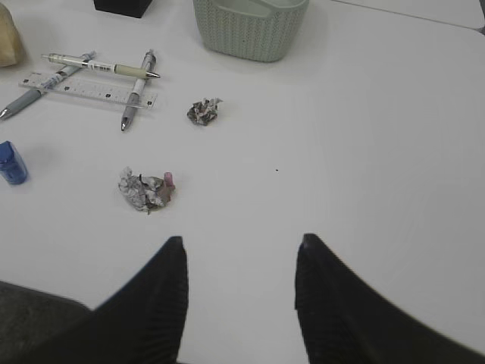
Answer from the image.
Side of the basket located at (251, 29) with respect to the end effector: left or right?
right
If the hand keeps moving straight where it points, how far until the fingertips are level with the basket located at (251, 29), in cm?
40.6 centimeters
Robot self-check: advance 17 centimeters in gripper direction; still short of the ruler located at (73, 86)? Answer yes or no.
yes
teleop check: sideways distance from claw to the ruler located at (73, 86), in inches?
left by 7.8 inches
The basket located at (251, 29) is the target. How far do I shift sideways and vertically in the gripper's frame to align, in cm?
right by 2.3 centimeters and up by 3.6 centimeters
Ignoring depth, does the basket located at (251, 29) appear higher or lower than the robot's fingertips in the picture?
higher
